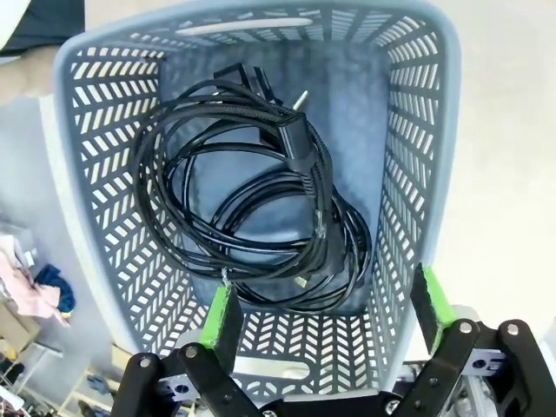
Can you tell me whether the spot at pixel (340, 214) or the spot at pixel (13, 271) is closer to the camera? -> spot at pixel (340, 214)
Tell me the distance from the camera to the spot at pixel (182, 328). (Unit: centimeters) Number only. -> 32.4
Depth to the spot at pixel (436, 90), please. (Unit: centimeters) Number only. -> 13.5
